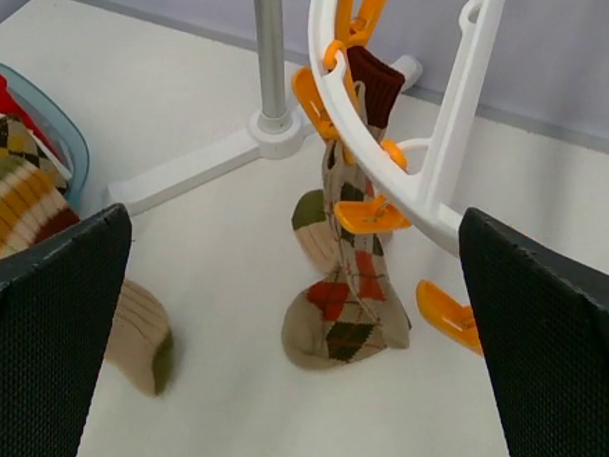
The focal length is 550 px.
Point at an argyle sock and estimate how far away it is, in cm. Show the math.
Pixel: (142, 342)
Opposite edges: (133, 384), (153, 296)
Apparent size = √((153 - 133)² + (384 - 296)²) = 90 px
Actual size ≈ 6.8 cm
Distance = focal length · actual size / apparent size = 550 · 6.8 / 90 = 41.6 cm
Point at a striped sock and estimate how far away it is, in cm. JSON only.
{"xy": [10, 207], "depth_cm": 29.5}
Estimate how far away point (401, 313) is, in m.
0.425
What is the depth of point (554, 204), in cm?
52.1
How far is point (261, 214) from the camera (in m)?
0.526
